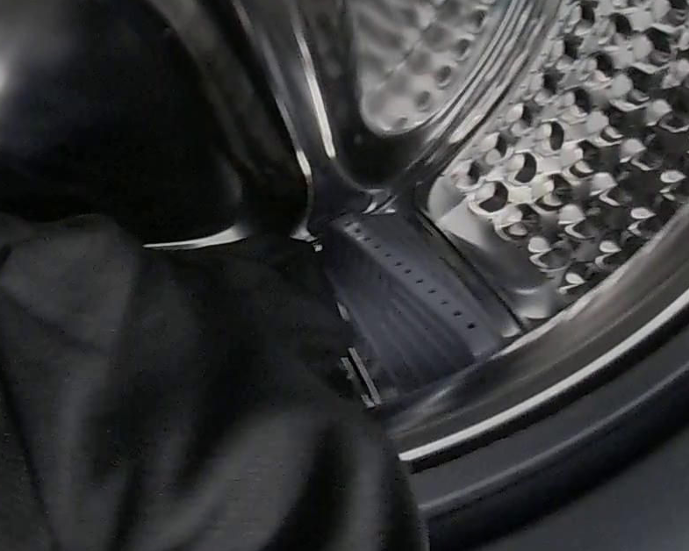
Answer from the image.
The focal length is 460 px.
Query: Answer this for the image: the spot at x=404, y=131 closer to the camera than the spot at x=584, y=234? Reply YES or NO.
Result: NO
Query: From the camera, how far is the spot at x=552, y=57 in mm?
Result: 283
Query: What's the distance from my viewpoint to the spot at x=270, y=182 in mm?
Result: 293
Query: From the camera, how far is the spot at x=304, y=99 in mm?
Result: 263
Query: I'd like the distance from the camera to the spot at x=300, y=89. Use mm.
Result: 258
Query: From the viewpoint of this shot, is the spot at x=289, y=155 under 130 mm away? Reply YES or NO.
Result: NO
